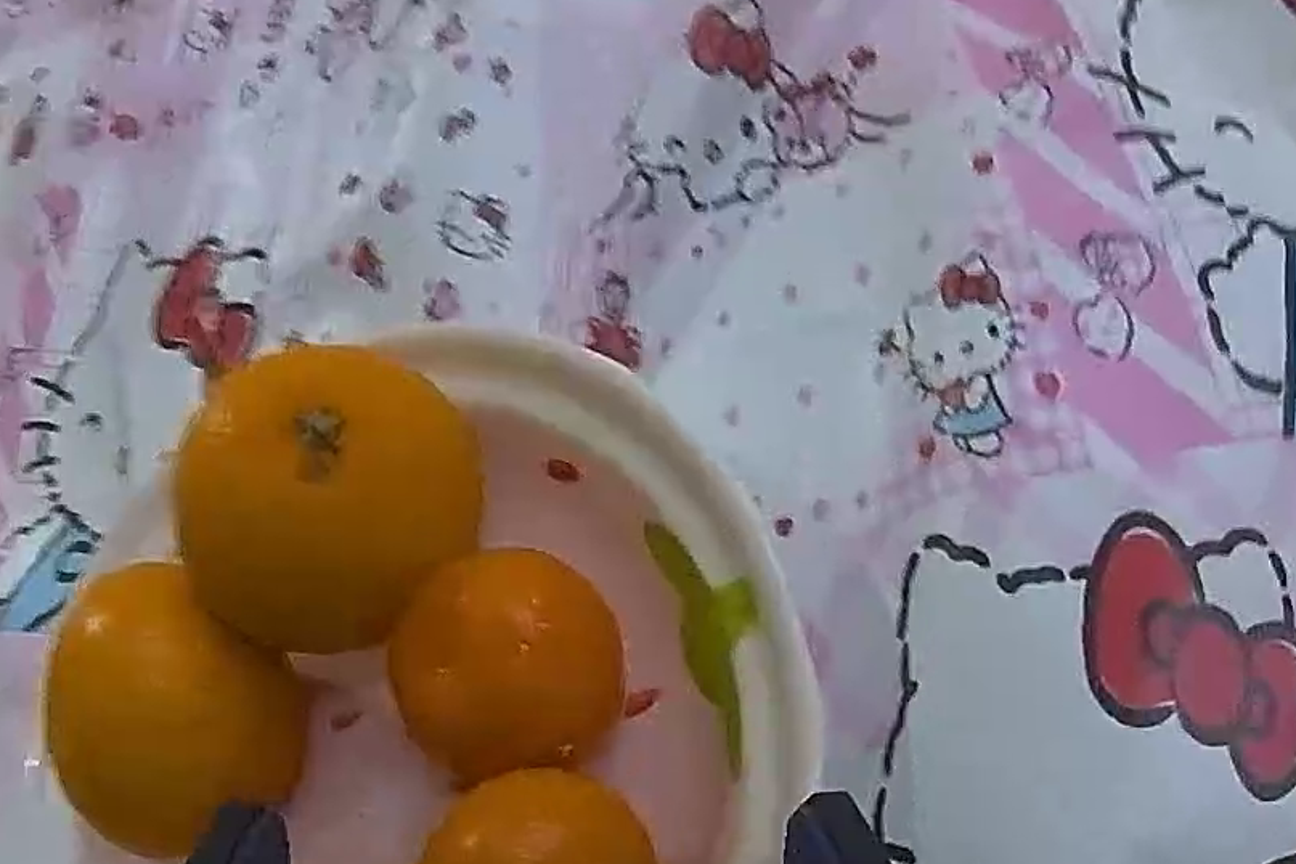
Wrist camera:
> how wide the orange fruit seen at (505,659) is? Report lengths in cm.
4.1 cm.
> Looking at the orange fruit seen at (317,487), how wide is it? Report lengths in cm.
5.9 cm.
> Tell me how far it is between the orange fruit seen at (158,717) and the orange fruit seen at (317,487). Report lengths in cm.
5.7 cm.
